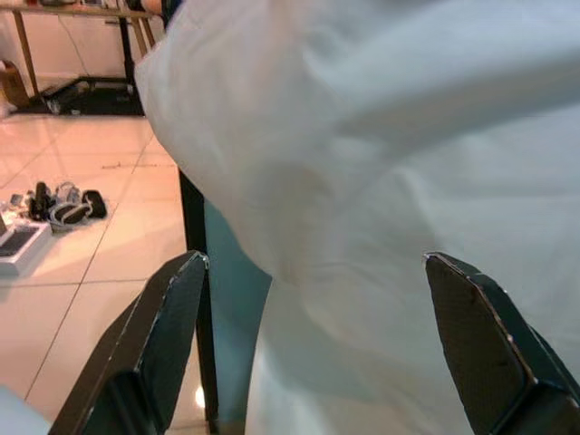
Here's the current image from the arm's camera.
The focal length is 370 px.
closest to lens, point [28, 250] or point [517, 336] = point [517, 336]
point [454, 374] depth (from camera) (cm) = 9
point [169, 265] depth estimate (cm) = 10
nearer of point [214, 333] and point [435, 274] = point [435, 274]
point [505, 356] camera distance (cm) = 7
